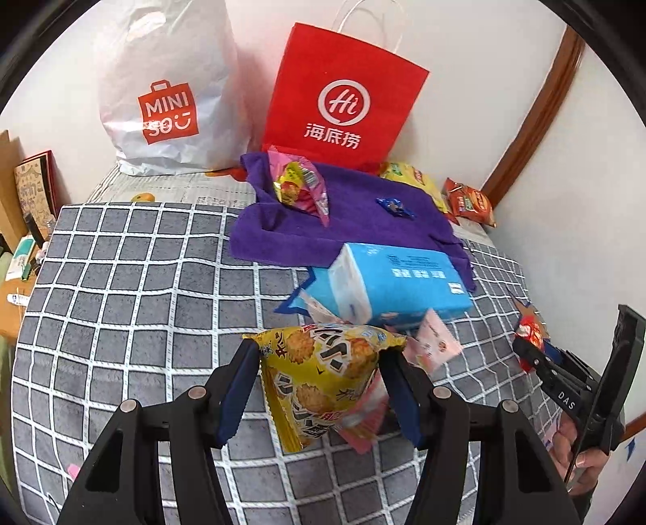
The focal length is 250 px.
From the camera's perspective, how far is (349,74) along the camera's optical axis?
27.9 cm

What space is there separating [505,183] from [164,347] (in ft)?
2.94

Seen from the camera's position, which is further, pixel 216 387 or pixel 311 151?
pixel 311 151

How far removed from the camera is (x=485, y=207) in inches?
22.66

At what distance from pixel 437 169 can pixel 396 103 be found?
1.041 feet

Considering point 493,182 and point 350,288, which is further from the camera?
point 493,182

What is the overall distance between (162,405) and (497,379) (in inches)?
14.67

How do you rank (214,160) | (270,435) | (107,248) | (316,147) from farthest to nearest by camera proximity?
1. (316,147)
2. (214,160)
3. (107,248)
4. (270,435)

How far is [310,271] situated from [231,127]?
0.837 ft

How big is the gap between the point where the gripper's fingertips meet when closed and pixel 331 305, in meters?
0.14

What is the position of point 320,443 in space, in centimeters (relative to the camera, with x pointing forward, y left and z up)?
(17.1, -0.2, -13.2)

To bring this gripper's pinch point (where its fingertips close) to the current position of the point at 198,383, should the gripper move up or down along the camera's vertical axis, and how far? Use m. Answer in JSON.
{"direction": "down", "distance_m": 0.049}

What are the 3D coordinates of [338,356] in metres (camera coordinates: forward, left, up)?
(0.090, -0.007, -0.029)

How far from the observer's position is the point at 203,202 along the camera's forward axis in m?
0.31

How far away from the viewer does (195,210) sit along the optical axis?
277 millimetres

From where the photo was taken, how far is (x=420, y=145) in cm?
51.0

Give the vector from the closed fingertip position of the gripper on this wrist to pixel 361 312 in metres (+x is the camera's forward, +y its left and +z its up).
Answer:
(0.091, -0.040, 0.006)

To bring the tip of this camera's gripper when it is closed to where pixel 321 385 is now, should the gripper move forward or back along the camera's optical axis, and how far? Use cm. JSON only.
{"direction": "back", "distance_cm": 4.0}

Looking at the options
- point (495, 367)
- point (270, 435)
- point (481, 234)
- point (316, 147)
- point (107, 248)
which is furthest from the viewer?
point (481, 234)

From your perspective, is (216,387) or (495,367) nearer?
(216,387)

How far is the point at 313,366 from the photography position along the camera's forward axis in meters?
0.09

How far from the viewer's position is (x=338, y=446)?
173mm

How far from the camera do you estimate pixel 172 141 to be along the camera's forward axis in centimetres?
27.9

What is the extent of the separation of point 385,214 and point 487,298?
23.8 cm

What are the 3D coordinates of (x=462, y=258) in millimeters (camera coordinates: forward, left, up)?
(346, -227, 35)

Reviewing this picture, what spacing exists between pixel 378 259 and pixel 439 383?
160 mm

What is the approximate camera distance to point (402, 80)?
0.932 ft
